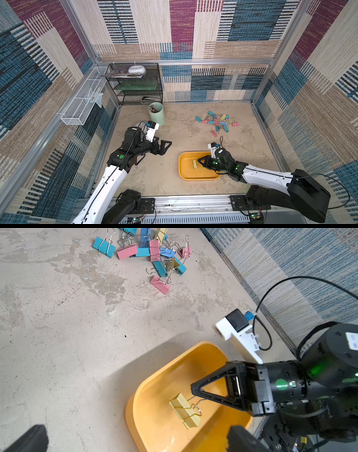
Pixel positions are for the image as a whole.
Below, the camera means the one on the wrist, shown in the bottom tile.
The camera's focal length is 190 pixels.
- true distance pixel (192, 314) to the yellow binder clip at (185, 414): 25.8 centimetres
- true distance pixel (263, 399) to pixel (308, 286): 52.9 centimetres
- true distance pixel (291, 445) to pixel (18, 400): 56.1 centimetres
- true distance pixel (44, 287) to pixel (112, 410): 24.8 centimetres
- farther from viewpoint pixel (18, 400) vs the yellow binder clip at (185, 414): the yellow binder clip at (185, 414)
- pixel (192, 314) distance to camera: 52.3 centimetres
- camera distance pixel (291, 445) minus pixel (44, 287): 19.5 centimetres
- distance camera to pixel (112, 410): 31.0 centimetres
